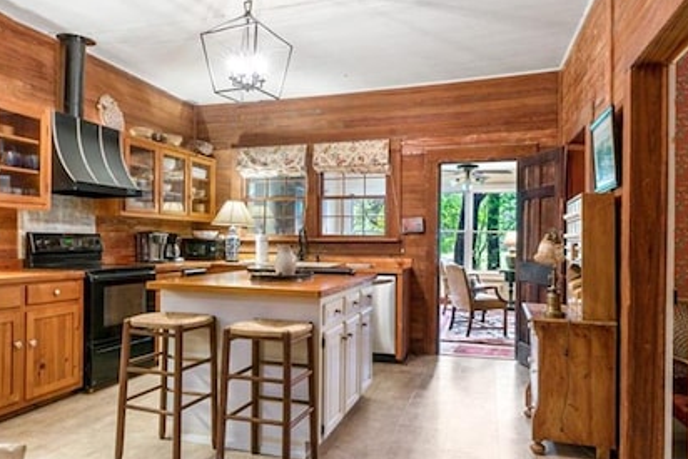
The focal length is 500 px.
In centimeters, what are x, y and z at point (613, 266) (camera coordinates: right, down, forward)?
(145, 21, 274)

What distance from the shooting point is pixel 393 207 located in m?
5.47

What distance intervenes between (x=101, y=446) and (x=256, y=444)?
91 centimetres

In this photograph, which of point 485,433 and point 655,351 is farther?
point 485,433

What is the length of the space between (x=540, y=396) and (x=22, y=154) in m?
3.93

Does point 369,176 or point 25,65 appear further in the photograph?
point 369,176

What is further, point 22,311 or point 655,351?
point 22,311

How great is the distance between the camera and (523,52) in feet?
15.2

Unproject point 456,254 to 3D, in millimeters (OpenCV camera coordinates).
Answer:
(2180, 516, 9798)

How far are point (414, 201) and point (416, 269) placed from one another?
0.73 m

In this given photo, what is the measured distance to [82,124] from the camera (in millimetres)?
4149

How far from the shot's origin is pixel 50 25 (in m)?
4.05

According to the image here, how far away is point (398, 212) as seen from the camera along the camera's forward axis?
5444 millimetres

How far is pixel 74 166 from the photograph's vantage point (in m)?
3.92

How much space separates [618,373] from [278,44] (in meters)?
3.57

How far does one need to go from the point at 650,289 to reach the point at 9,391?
3.80m

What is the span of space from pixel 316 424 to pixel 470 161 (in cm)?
346

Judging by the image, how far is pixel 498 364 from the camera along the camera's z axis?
486cm

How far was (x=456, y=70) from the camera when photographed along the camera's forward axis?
5.07 meters

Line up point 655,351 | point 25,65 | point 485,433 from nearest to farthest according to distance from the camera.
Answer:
point 655,351 < point 485,433 < point 25,65

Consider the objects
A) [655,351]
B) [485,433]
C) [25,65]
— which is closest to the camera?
[655,351]

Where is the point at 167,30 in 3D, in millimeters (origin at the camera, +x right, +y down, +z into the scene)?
(-1439, -1601, 4155)

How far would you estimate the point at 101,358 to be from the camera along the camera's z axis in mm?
3799
